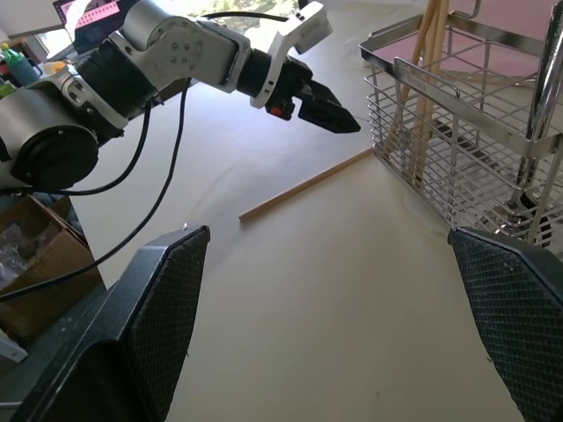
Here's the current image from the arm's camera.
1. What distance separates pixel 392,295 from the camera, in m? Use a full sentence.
Along the camera's viewing axis, pixel 392,295 is 0.282 m out.
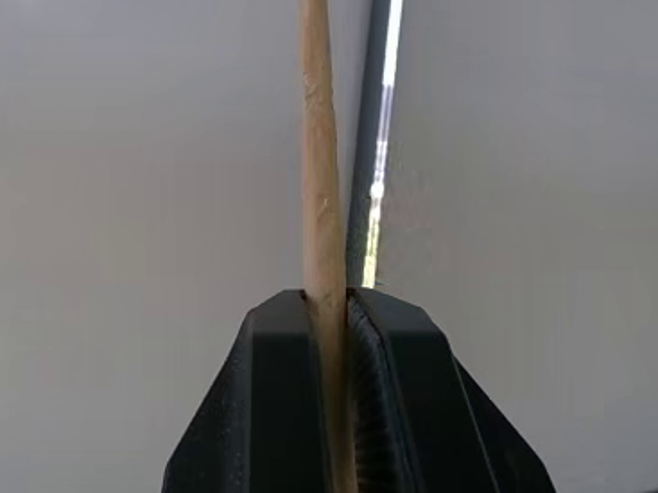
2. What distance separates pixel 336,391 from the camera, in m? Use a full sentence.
Along the camera's viewing axis, pixel 336,391 is 0.086 m out.
